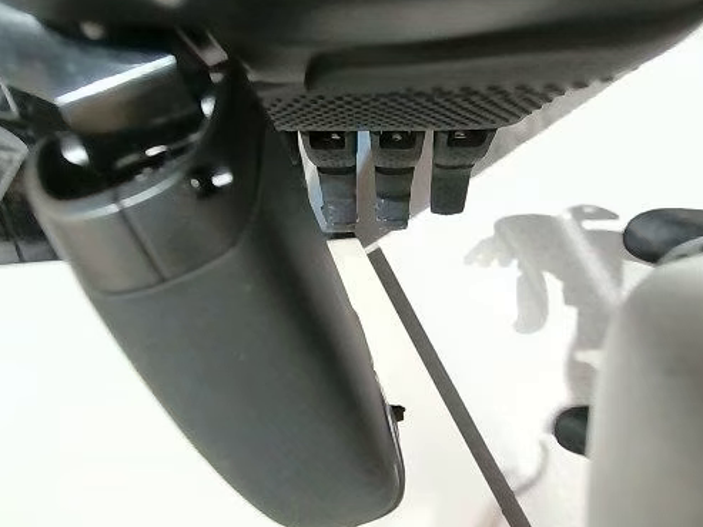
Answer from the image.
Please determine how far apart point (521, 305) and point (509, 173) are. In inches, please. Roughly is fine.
Point (509, 173) lies at a distance from point (521, 305) of about 8 in.
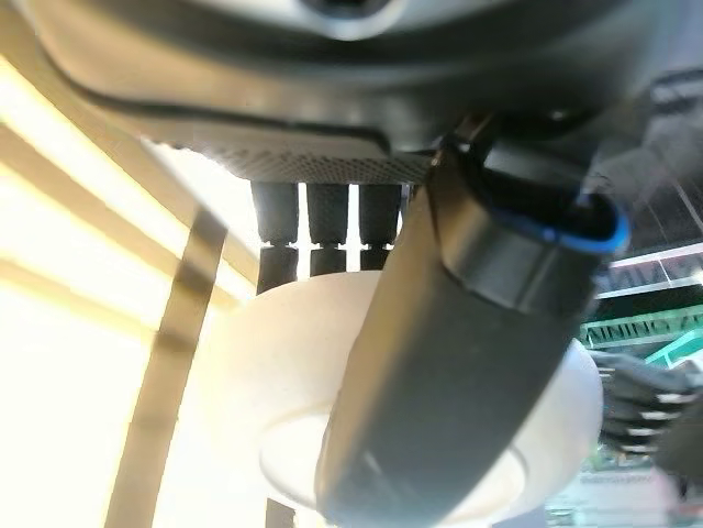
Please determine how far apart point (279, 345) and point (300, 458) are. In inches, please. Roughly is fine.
Point (300, 458) lies at a distance from point (279, 345) of about 2 in.
